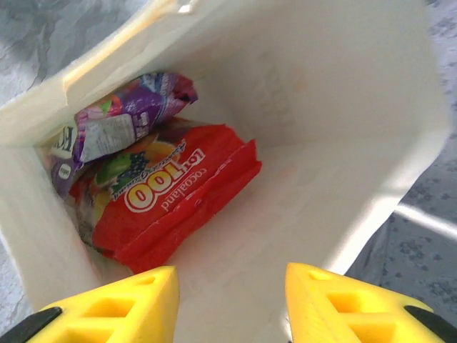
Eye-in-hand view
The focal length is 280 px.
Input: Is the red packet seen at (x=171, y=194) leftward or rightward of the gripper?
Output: left
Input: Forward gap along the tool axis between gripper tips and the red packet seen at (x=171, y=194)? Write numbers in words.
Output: twelve centimetres
